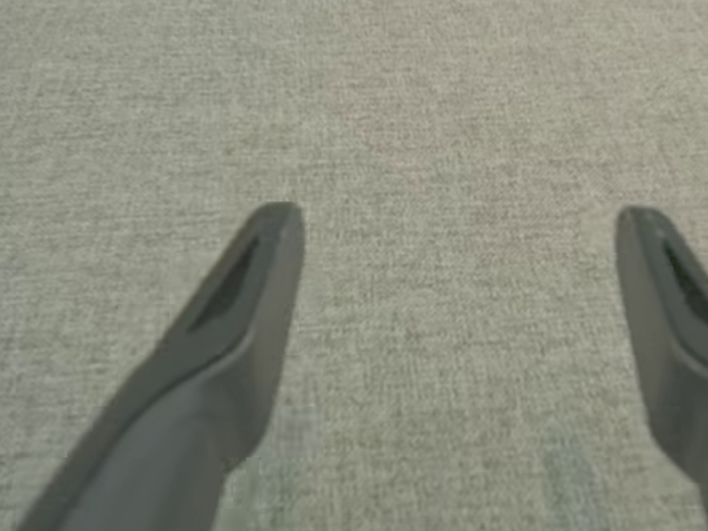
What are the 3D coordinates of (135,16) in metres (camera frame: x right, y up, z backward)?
(-0.061, 0.070, -0.217)

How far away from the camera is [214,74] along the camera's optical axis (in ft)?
0.648

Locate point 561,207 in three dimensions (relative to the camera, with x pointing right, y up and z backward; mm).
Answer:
(45, 13, -166)

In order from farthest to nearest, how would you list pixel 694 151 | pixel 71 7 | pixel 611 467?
pixel 71 7, pixel 694 151, pixel 611 467

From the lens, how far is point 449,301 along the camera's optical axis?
151mm

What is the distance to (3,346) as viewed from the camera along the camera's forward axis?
5.84 inches

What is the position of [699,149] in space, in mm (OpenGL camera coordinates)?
(82, 28, -177)

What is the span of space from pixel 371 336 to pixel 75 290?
0.058 metres

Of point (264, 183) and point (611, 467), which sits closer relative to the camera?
point (611, 467)

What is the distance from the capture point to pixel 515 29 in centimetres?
21.0

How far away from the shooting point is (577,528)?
0.410 ft

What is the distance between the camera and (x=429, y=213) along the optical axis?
165 mm

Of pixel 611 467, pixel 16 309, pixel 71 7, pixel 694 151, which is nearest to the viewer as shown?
pixel 611 467

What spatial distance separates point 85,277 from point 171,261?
0.016 meters

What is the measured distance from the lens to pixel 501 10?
0.714 ft

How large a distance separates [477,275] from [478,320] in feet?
0.034

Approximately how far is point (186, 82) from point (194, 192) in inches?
1.56

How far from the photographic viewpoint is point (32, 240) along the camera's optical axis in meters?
0.164

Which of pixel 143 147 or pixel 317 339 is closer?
pixel 317 339

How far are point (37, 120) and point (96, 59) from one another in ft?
0.085

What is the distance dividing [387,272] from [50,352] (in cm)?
6.4

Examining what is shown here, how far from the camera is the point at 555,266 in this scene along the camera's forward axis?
15.6cm
